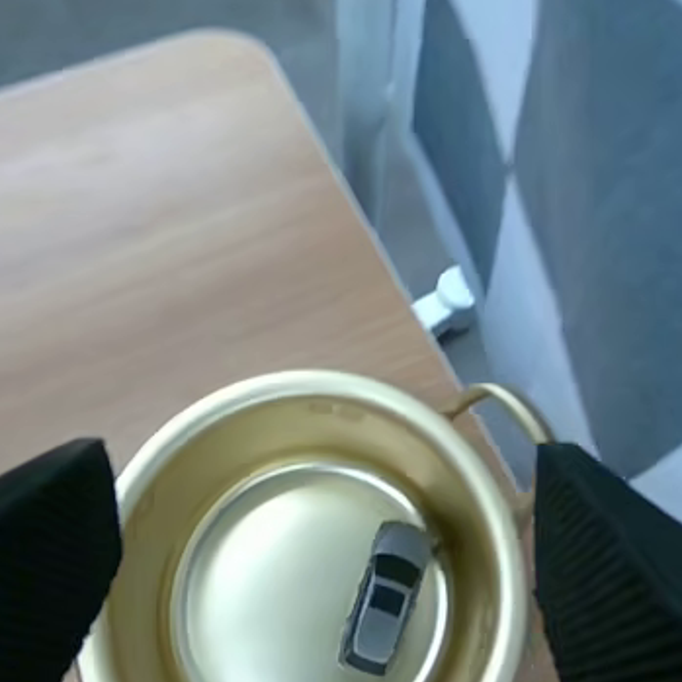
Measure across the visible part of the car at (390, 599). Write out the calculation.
True span ≈ 2.1 cm
Endpoints: (359, 589), (412, 607)
Apparent span = √((412 - 359)² + (607 - 589)²) = 56 px
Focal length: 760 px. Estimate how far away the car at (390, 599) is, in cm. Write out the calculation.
Distance = focal length · true span / apparent span = 760 · 2.1 / 56 = 28.5 cm
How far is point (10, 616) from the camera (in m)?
0.09
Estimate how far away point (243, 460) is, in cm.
34.2
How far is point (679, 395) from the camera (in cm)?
26.3
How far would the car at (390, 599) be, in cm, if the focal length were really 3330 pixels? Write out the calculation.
Distance = focal length · true span / apparent span = 3330 · 2.1 / 56 = 124.9 cm
